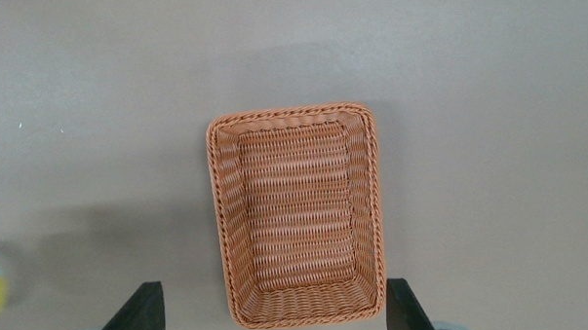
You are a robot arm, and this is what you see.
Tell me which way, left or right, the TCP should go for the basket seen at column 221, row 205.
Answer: The basket seen at column 221, row 205? left.
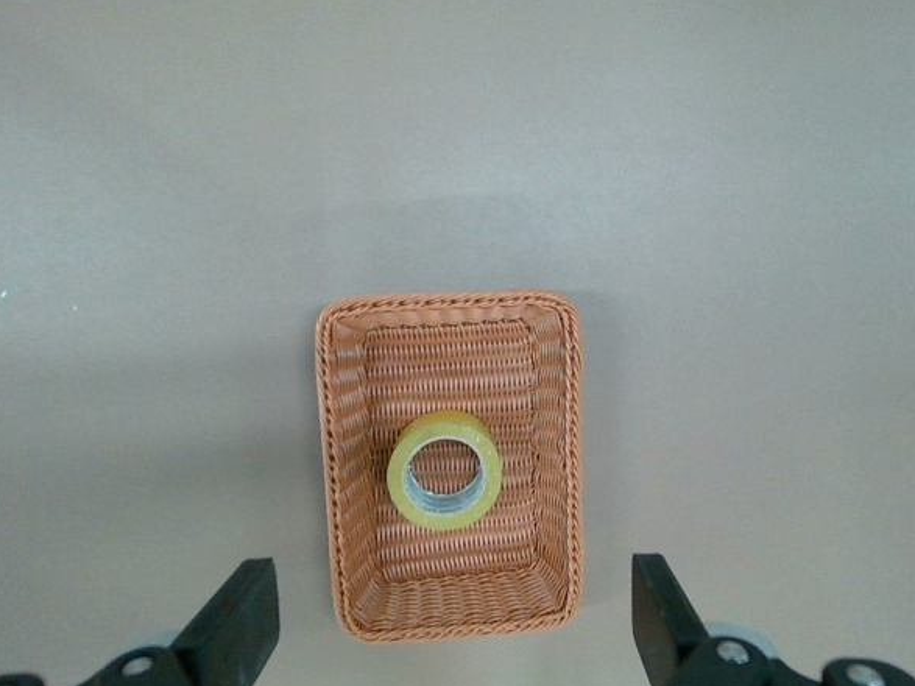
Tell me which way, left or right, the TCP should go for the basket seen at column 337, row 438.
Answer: The basket seen at column 337, row 438? left.
